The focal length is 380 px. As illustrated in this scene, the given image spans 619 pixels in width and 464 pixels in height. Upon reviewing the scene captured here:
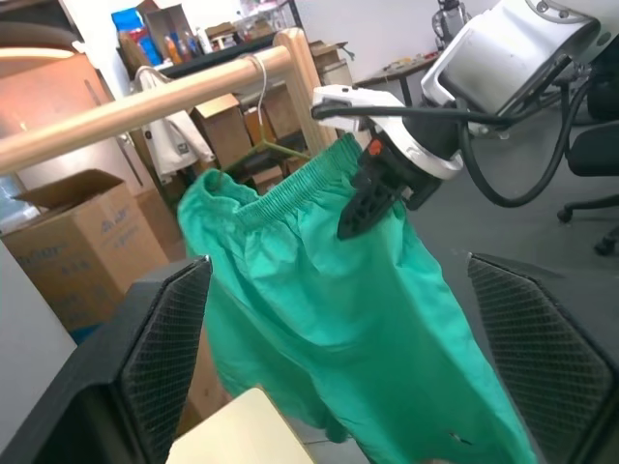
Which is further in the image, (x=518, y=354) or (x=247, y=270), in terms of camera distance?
(x=247, y=270)

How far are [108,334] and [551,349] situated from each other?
8.2cm

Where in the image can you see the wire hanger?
[274,144]

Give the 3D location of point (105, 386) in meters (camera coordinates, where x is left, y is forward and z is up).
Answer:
(0.031, 0.057, -0.023)

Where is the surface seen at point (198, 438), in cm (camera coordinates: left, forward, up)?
(11.0, 37.4, -20.3)

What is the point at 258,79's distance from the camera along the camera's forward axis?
1.240 feet

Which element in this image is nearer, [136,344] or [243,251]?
[136,344]

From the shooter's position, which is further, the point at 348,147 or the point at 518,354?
the point at 348,147

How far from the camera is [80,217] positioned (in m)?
1.081

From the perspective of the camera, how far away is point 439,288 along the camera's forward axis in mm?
333

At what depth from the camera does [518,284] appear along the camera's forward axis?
81 millimetres

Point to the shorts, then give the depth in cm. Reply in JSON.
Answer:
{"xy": [329, 290], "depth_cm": 37.5}

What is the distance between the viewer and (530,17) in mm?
231

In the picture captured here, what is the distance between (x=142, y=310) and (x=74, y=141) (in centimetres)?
34.2

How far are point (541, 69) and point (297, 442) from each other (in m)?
0.337

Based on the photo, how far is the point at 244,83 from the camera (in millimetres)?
377

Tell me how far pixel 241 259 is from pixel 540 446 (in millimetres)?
323

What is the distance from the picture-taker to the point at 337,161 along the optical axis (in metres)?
0.329

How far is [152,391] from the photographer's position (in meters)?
0.068
